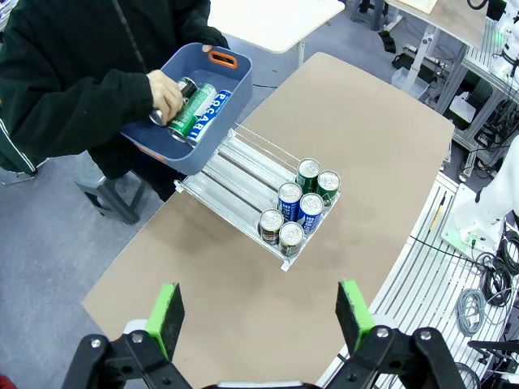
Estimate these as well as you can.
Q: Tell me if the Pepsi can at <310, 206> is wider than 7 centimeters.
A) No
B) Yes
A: A) No
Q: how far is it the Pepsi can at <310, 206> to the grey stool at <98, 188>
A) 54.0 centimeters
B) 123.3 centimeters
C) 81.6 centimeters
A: B) 123.3 centimeters
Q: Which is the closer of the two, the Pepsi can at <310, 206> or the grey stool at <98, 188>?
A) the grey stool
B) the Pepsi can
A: B) the Pepsi can
